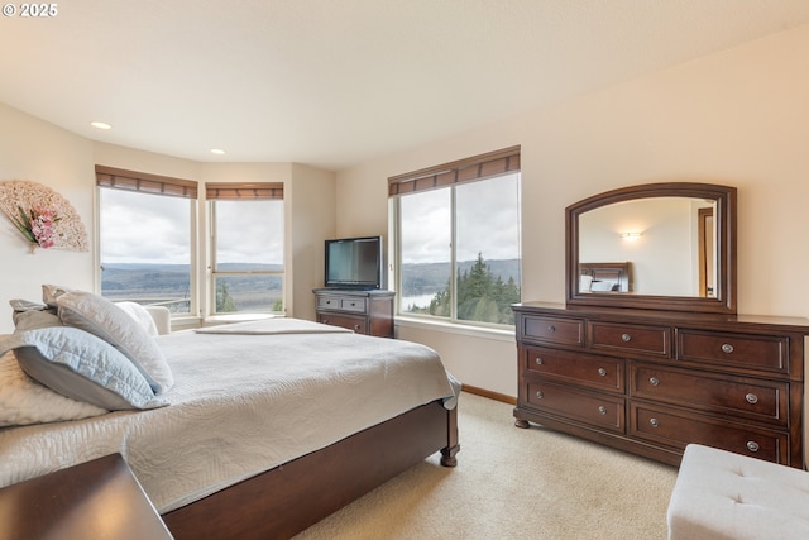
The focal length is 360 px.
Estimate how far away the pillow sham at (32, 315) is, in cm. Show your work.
Opposite edges: (12, 319), (56, 313)
True size ≈ 15.8 cm
Size in pixels = √((56 - 12)² + (319 - 313)²) = 44 px
Depth = focal length × true size / size in pixels = 360 × 15.8 / 44 = 129.3 cm
